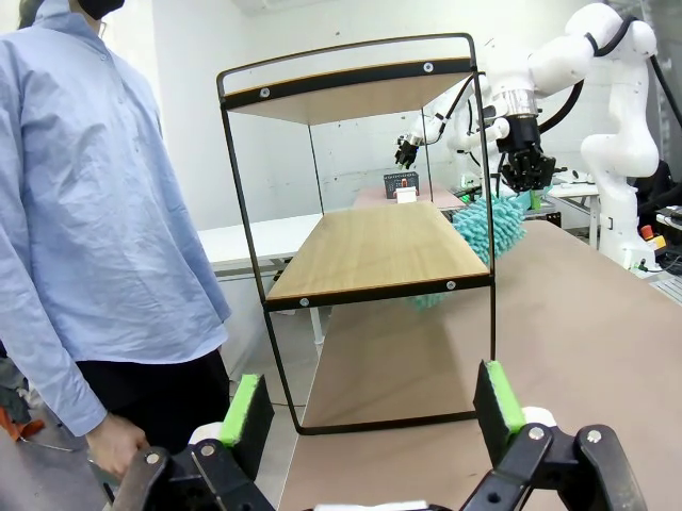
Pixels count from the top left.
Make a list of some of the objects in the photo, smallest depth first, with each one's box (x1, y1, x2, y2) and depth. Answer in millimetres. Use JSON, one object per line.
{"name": "teal fluffy duster", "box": [409, 194, 527, 310], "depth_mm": 609}
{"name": "white table", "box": [198, 214, 324, 345], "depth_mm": 1365}
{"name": "white table", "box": [548, 182, 600, 249], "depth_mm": 1906}

